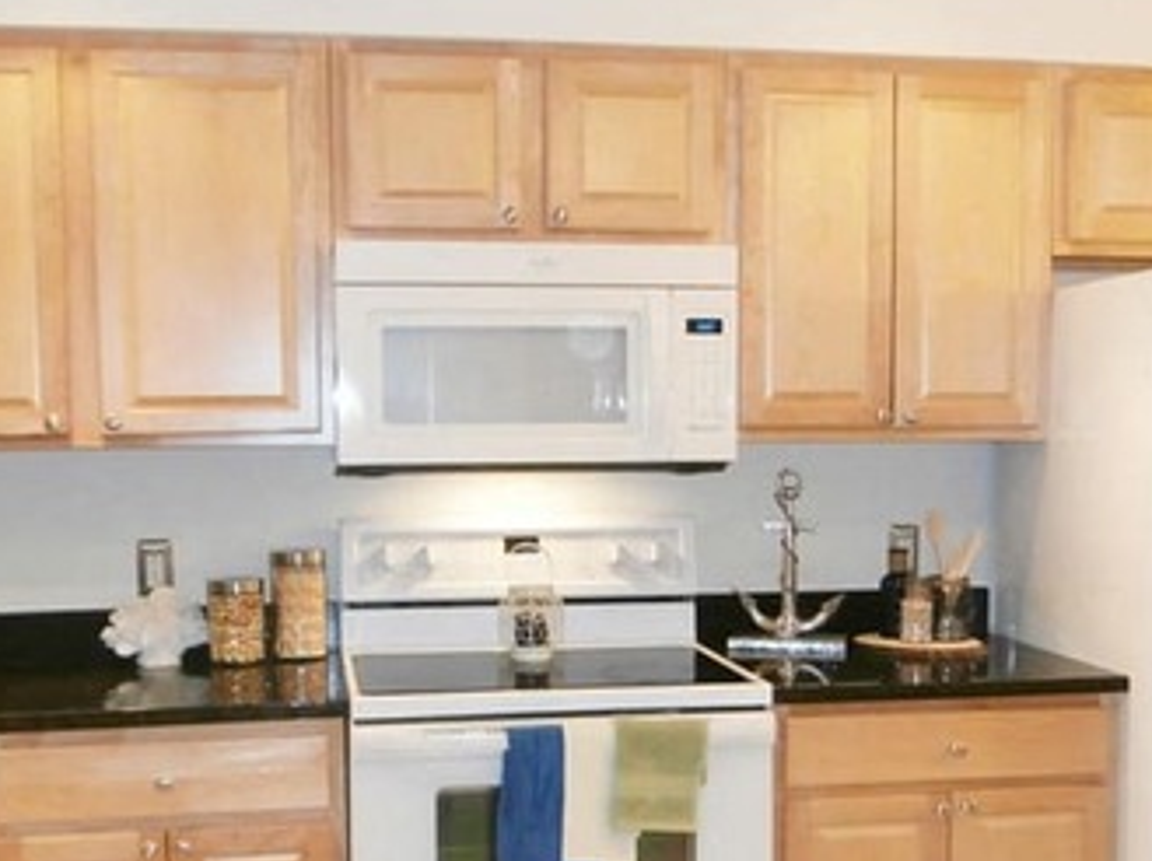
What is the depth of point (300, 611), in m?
2.914
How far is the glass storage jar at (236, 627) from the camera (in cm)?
286.3
